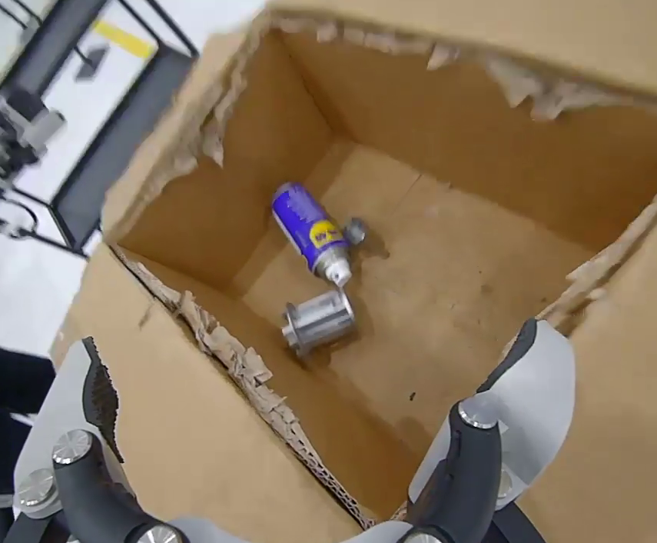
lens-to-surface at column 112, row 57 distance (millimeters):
2127
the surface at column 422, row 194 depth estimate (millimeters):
367
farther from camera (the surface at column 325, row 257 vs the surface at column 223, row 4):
surface at column 223, row 4
